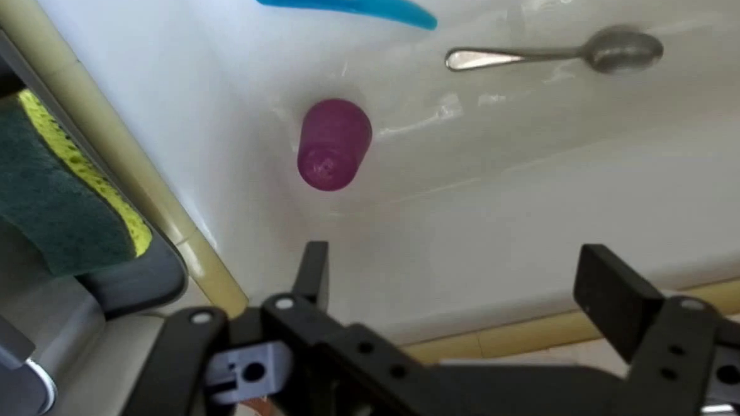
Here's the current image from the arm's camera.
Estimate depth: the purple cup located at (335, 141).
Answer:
The purple cup located at (335, 141) sits about 0.429m away.
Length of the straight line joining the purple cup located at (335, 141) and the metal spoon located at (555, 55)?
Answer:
Approximately 0.231m.
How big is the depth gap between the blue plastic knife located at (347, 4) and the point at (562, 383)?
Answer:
by 0.343m
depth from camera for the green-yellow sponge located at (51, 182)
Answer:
0.267m, roughly.
